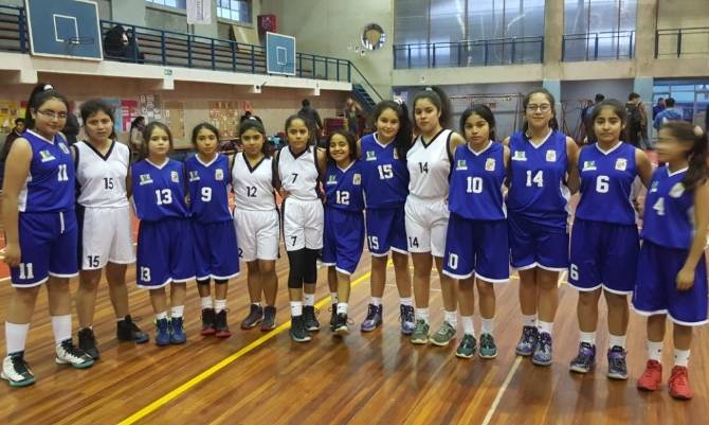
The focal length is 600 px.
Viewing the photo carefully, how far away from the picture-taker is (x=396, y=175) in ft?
13.7

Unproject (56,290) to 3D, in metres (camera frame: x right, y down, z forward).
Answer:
(-1.92, 0.51, 3.85)

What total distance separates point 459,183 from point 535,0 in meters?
19.9

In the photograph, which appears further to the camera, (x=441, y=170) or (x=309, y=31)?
(x=309, y=31)

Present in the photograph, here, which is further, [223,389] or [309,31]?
[309,31]

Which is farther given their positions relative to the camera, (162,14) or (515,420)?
(162,14)

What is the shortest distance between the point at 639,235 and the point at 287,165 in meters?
2.38

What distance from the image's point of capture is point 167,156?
4.33 meters

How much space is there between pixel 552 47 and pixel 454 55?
3.62 meters

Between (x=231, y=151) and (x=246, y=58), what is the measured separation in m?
5.03

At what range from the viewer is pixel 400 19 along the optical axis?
919 inches

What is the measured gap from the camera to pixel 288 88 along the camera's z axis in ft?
66.5

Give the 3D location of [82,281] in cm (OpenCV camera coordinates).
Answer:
(-187, 47, 409)

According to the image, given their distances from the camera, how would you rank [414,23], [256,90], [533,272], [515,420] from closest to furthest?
[515,420], [533,272], [256,90], [414,23]

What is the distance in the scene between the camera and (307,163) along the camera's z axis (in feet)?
14.3

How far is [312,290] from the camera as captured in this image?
14.9 feet

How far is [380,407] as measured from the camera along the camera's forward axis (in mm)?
3395

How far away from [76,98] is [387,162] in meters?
10.8

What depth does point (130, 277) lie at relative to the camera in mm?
6438

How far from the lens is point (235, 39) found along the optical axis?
20.8 metres

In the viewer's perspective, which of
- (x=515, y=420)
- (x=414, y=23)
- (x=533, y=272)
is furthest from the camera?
(x=414, y=23)

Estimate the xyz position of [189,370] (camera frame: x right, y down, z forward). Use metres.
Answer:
(-1.09, 1.04, 3.94)

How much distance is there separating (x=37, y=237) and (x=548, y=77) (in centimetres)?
2000
